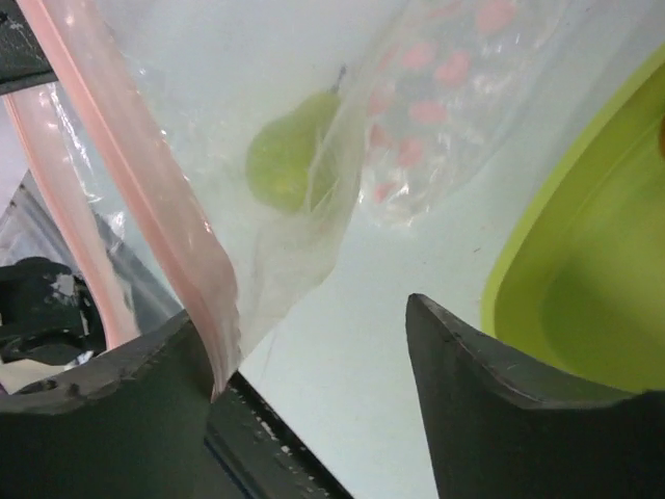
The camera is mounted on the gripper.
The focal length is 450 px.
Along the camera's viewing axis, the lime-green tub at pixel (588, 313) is 31.3 cm out.
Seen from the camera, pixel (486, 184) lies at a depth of 35.7 cm.
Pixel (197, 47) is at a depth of 51.6 cm.
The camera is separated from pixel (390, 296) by 37.4 cm.
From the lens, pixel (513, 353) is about 9.5 cm away.
